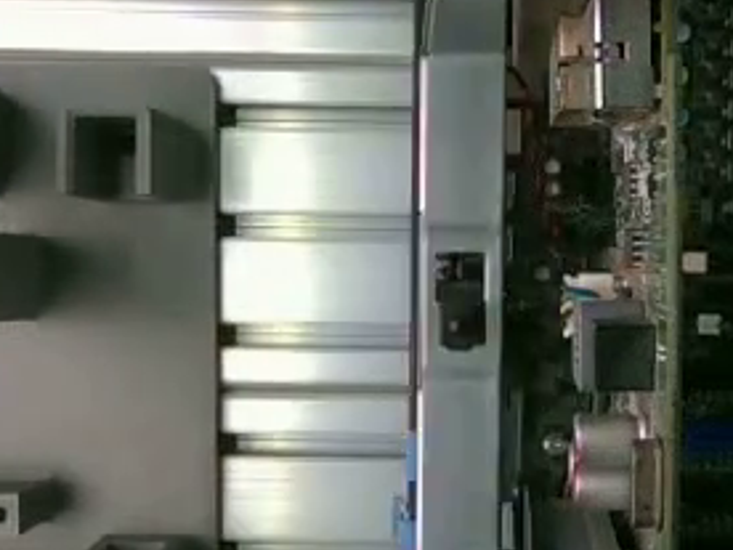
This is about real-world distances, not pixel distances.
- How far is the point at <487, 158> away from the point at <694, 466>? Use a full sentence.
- The distance of the point at <487, 158> from the point at <694, 466> is about 18.9 cm.
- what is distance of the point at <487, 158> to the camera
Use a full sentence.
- The point at <487, 158> appears at a camera distance of 20.9 cm.
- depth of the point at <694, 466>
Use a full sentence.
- Relative to the camera, the point at <694, 466> sits at a depth of 35.0 cm.
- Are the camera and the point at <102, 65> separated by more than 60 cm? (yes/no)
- no
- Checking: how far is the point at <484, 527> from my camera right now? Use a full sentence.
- In this image, the depth of the point at <484, 527> is roughly 21.0 cm.
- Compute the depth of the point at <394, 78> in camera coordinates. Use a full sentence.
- From the viewpoint of this photo, the point at <394, 78> is 38.1 cm away.
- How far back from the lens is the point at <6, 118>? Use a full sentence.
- Along the camera's viewing axis, the point at <6, 118> is 39.7 cm out.
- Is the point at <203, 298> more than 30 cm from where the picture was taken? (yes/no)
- yes
